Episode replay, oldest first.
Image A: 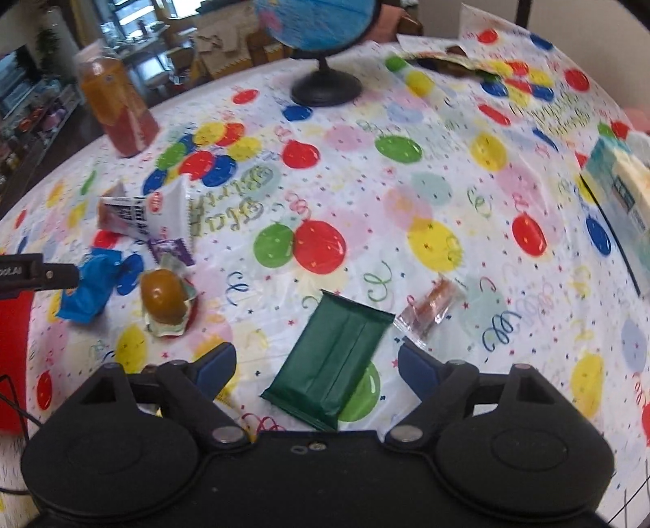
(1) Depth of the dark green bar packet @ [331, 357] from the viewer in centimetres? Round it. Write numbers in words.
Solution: nineteen centimetres
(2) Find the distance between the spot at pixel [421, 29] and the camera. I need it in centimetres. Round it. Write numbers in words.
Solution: fifty-two centimetres
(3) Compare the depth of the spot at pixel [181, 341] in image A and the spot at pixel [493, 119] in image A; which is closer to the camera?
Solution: the spot at pixel [181, 341] in image A
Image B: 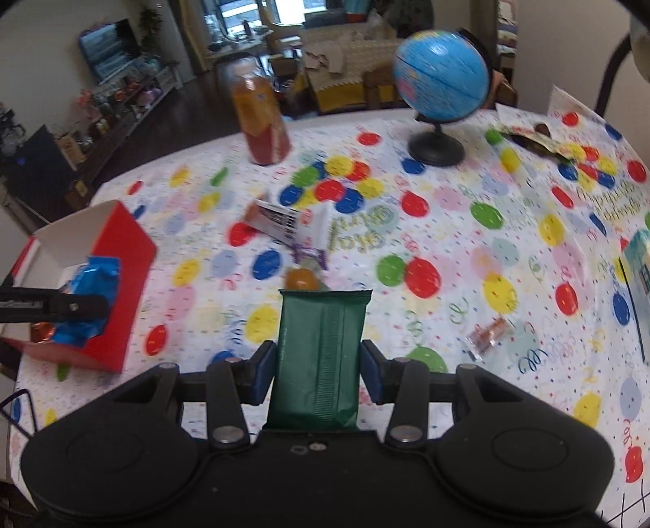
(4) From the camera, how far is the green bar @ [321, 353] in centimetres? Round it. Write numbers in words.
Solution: fourteen centimetres
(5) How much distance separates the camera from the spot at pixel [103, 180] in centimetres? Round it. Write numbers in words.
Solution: two hundred twenty-one centimetres
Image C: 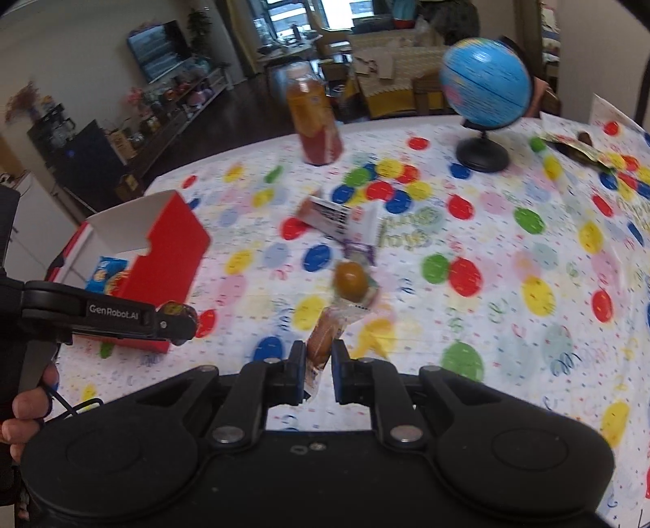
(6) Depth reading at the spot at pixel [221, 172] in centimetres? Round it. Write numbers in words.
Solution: sixty centimetres
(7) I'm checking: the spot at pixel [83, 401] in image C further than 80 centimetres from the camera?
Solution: no
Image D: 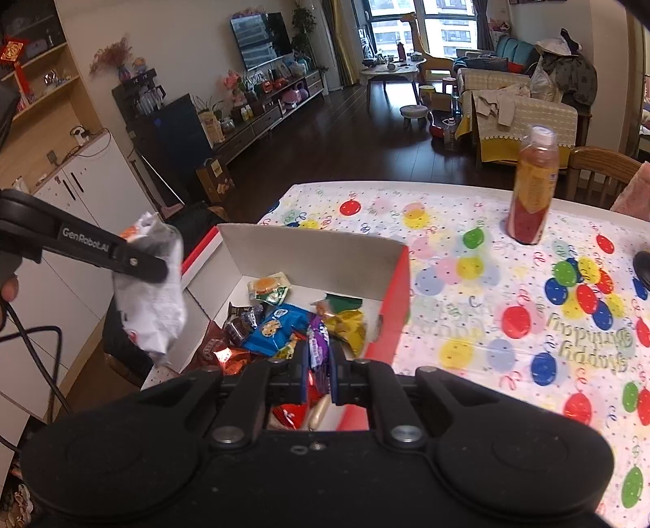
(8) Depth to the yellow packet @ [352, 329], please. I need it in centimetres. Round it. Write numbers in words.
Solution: thirty-three centimetres
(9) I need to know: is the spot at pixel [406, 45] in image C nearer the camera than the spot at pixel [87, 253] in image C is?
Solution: no
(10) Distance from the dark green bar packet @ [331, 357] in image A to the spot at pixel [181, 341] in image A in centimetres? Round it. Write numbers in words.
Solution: twelve centimetres
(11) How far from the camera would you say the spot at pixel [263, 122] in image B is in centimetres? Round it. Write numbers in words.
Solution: forty-two centimetres
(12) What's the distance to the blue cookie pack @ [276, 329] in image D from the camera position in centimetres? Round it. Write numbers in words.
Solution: thirty-five centimetres
